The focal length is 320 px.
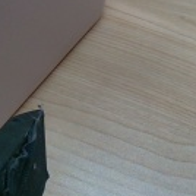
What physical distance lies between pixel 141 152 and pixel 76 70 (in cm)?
6.6

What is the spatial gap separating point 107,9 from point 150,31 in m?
0.04

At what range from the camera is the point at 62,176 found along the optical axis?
15.7 centimetres

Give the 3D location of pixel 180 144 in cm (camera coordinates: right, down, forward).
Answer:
(4.4, 2.4, 16.6)

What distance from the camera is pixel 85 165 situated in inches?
6.30

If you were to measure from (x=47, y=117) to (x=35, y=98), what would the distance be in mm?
15

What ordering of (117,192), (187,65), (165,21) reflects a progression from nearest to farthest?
1. (117,192)
2. (187,65)
3. (165,21)

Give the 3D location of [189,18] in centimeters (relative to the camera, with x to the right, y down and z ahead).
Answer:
(6.4, -5.6, 22.3)

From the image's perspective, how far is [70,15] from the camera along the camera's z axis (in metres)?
0.18

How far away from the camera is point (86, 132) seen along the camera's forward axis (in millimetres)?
171

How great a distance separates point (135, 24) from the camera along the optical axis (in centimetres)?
22.0

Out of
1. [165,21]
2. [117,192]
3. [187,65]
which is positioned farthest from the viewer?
[165,21]

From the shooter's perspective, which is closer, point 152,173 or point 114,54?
point 152,173

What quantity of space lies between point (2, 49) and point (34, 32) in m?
0.02

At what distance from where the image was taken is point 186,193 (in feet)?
0.49

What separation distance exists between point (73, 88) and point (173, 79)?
0.196 ft

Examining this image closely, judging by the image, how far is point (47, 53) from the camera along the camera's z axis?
181 millimetres

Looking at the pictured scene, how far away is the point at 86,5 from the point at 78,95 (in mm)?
57

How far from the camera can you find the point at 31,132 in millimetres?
88

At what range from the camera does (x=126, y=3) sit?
0.23m

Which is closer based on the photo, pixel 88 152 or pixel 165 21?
pixel 88 152

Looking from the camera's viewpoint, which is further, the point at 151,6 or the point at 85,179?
the point at 151,6

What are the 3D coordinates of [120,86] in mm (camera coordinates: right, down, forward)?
(14, -6, 189)
